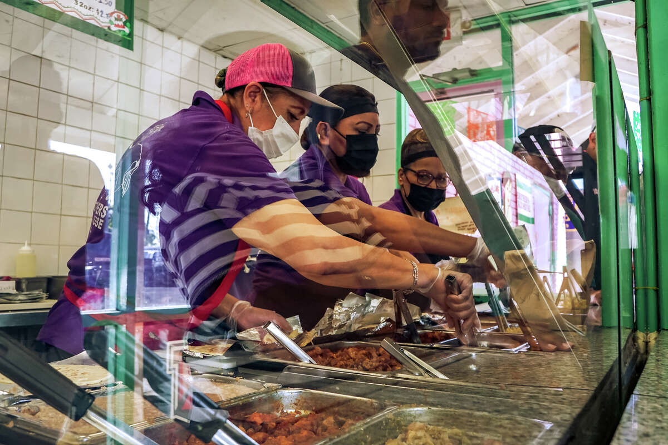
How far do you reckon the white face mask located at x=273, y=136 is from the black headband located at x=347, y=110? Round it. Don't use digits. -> Thirty-six centimetres
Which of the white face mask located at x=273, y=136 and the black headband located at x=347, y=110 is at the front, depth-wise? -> The white face mask
